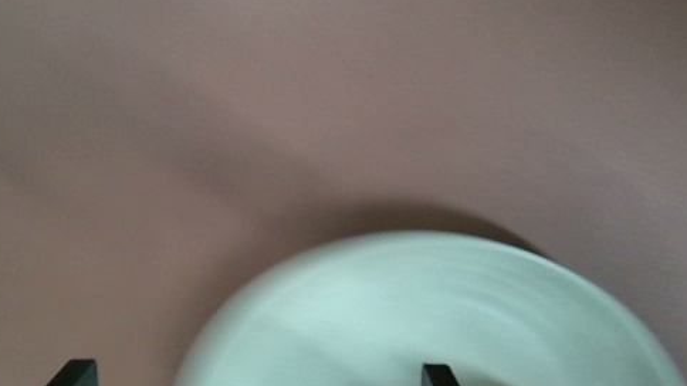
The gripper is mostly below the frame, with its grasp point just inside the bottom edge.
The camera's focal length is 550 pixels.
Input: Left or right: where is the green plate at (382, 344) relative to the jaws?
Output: right
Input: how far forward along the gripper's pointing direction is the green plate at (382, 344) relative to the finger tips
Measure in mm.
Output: 95
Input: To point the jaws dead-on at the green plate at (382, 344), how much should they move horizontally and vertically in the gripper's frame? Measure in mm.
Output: right by 51 / down by 32
